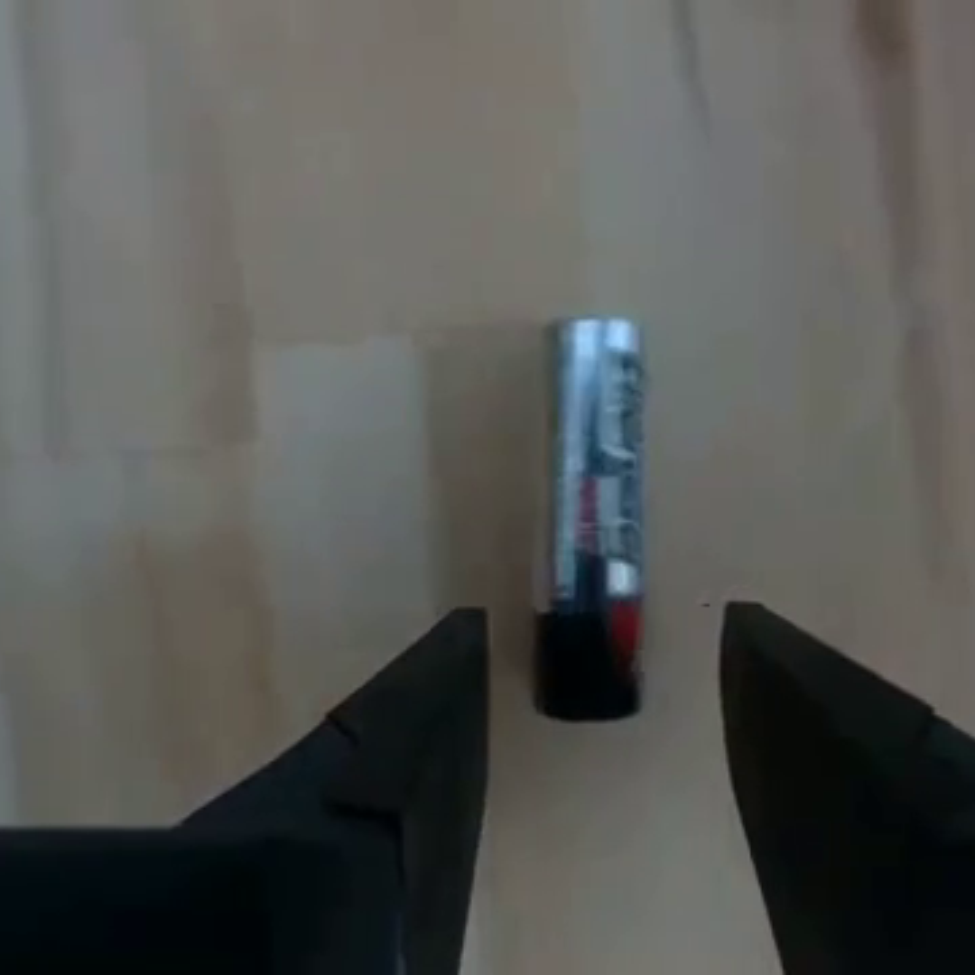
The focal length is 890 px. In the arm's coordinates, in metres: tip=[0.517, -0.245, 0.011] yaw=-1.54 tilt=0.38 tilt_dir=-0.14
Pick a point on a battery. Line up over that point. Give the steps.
Battery: pixel (591, 613)
Where the gripper would land: (583, 643)
Error right in the picture ≈ 0.001 m
Error up in the picture ≈ 0.003 m
Picture right, in the arm's axes = (cos(yaw), sin(yaw)) = (cos(-1.54), sin(-1.54)) = (0.031, -1.000)
Picture up, in the arm's axes = (-sin(yaw), cos(yaw)) = (1.000, 0.031)
Move = error right × picture right + error up × picture up = 0.001 × (0.031, -1.000) + 0.003 × (1.000, 0.031) = (0.003, -0.001) m
Target = tip + move = (0.517, -0.245) + (0.003, -0.001) = (0.520, -0.246) m
Distance to move = √(0.003² + (-0.001)²) = 0.003 m
Lined up before moving (within 0.02 m)? 0.003 < 0.02, so yes
